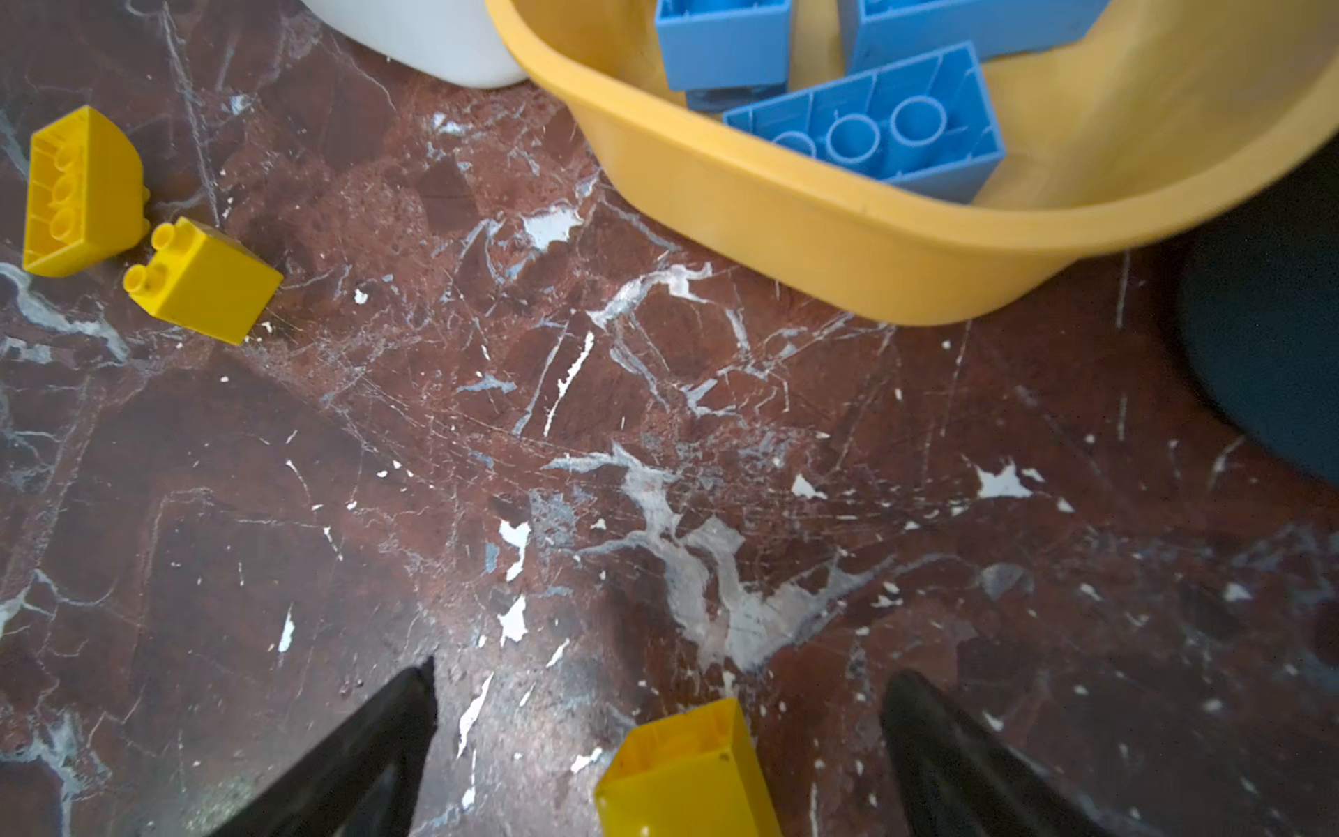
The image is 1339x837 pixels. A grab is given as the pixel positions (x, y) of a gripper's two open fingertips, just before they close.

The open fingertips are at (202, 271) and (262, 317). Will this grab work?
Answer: Yes

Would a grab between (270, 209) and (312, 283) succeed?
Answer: No

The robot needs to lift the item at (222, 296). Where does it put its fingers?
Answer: [[162, 325], [300, 236]]

